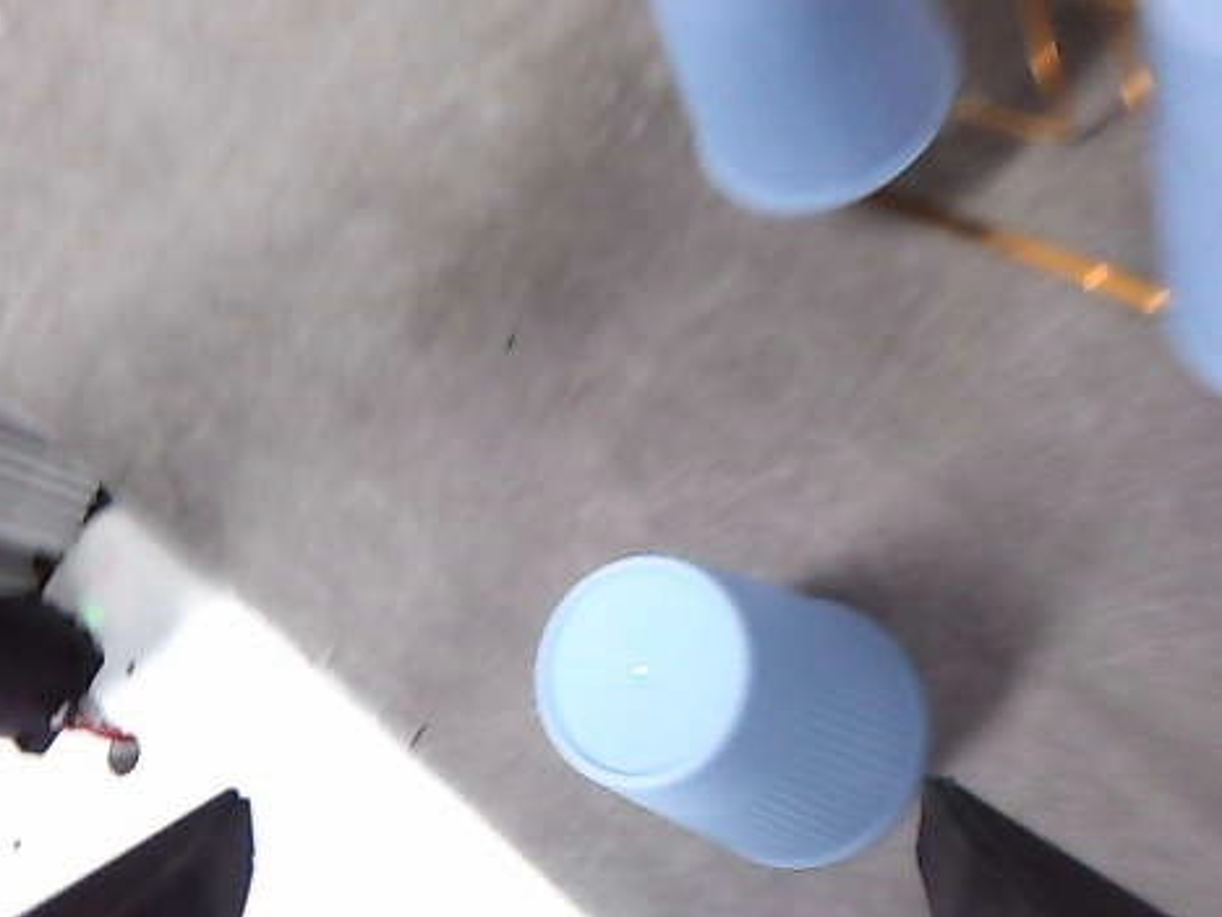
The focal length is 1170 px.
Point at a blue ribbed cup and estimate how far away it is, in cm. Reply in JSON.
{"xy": [753, 711], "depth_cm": 26.7}
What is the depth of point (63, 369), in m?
0.603
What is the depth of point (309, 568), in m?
0.485
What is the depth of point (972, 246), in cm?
38.2
